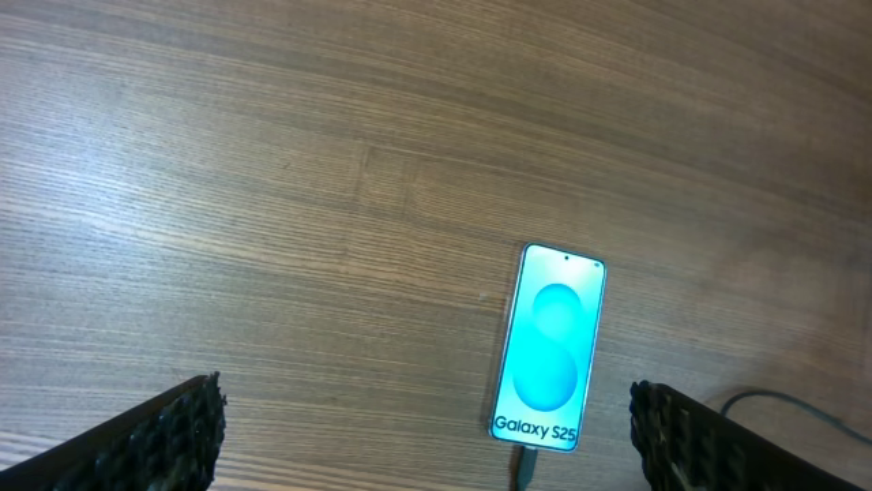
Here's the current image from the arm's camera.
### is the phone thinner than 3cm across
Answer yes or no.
No

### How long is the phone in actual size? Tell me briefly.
End to end, the phone spans about 14.5cm.

